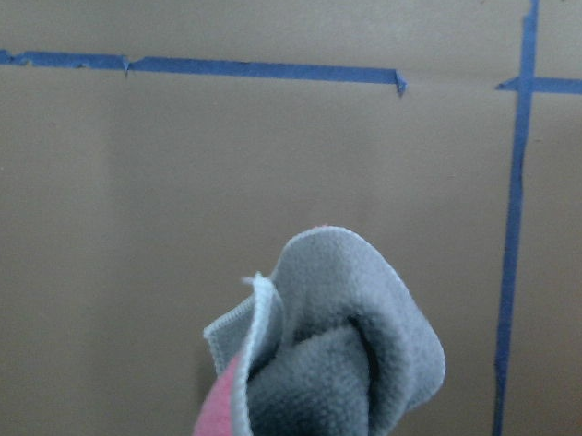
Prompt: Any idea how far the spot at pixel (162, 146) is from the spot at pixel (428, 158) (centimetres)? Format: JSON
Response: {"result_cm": 17.9}

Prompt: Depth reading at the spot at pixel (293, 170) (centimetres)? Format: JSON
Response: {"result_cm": 28.7}

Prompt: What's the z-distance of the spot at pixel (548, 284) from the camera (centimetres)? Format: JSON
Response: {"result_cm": 29.3}

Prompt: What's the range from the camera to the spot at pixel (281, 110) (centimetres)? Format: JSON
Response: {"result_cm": 28.5}

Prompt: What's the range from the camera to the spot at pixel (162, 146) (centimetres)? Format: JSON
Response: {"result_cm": 28.6}

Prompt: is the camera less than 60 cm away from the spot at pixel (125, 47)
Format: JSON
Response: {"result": true}

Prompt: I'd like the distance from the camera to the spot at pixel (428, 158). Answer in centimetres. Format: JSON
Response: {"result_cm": 28.7}

